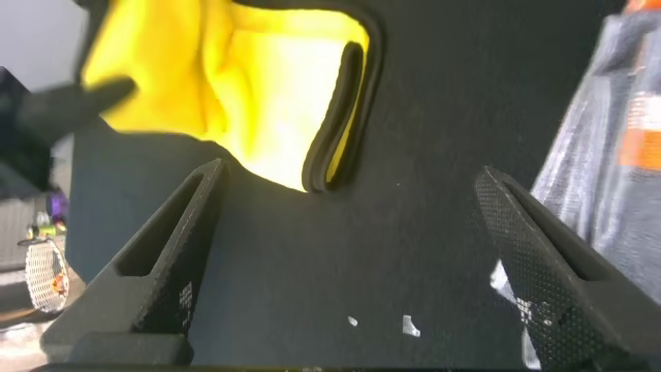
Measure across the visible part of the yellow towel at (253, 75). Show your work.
Physical span ≈ 19.1 cm
Edge pixels: (101, 25), (366, 113)
Span in pixels = √((366 − 101)² + (113 − 25)²) = 279 px
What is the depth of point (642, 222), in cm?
14.3
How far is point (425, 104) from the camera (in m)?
0.24
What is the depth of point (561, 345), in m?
0.08
